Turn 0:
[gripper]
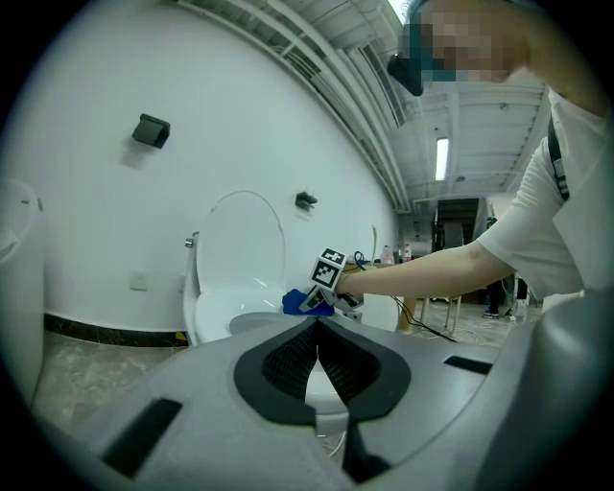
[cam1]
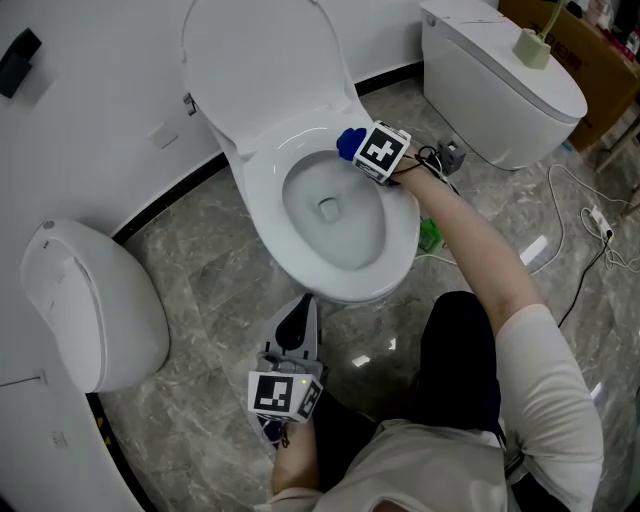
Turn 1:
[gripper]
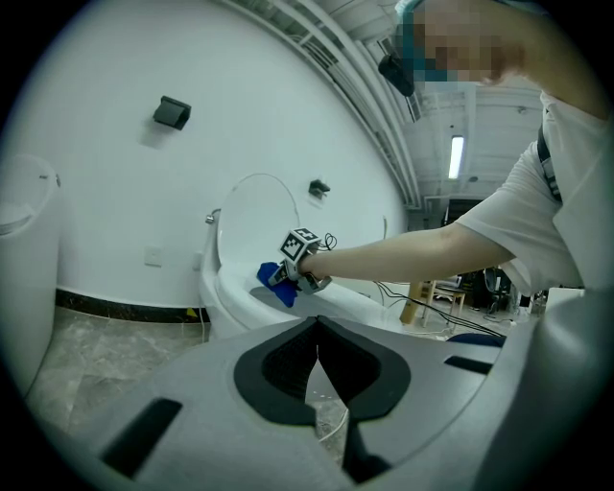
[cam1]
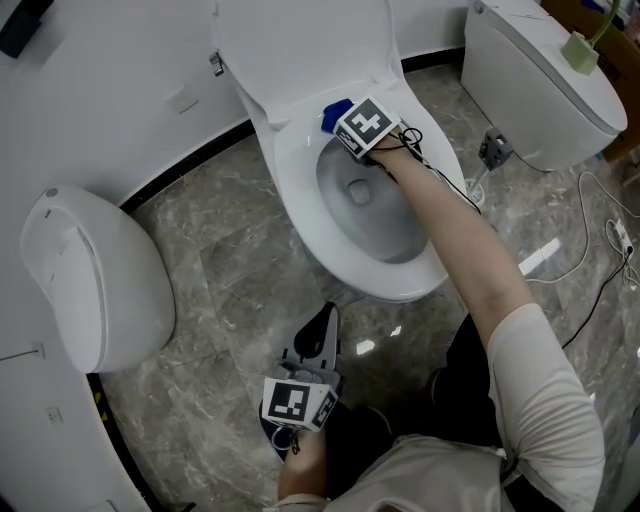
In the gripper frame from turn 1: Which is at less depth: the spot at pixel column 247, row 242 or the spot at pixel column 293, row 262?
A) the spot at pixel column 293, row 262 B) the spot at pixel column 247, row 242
A
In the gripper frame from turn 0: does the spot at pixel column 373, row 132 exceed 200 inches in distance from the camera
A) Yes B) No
B
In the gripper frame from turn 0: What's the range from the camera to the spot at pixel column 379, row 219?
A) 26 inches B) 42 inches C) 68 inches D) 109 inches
D
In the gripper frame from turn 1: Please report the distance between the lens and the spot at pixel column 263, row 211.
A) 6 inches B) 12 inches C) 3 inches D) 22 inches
D
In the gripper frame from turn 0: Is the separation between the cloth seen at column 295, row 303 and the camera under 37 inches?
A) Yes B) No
A
